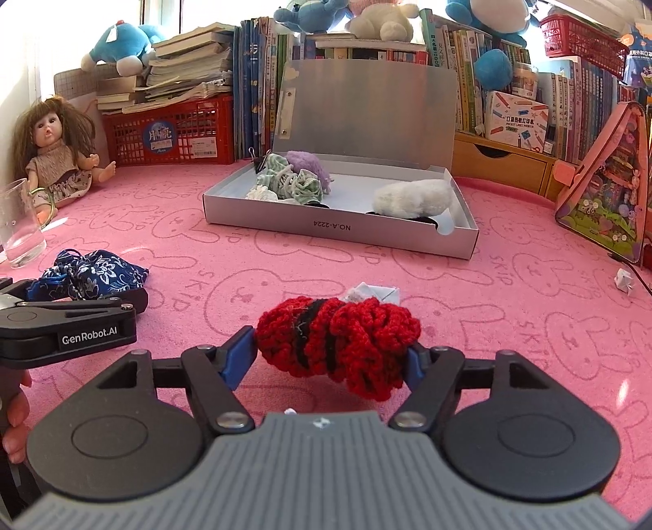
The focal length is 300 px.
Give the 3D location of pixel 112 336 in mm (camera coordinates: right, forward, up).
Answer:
(-108, 126, -40)

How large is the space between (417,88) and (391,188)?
263 mm

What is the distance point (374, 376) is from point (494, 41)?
0.611m

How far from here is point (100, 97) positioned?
508 mm

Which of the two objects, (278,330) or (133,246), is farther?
(133,246)

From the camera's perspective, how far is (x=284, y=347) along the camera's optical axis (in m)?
0.122

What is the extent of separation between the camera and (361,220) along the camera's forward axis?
286 millimetres

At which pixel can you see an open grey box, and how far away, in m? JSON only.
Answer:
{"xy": [338, 226], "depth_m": 0.295}

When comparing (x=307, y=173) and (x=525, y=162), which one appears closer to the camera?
(x=307, y=173)

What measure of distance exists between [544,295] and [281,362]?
0.849 feet

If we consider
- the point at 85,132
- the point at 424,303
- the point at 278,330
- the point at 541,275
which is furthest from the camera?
the point at 85,132

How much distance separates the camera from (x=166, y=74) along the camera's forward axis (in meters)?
0.481

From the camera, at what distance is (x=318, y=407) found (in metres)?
0.154

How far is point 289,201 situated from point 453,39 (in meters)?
0.460

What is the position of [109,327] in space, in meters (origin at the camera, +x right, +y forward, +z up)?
(-0.108, 0.124, -0.035)

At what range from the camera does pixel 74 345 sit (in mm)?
106

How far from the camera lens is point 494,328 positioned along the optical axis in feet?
0.673

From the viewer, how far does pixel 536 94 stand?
0.399 meters

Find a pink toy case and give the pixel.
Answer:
(606, 192)
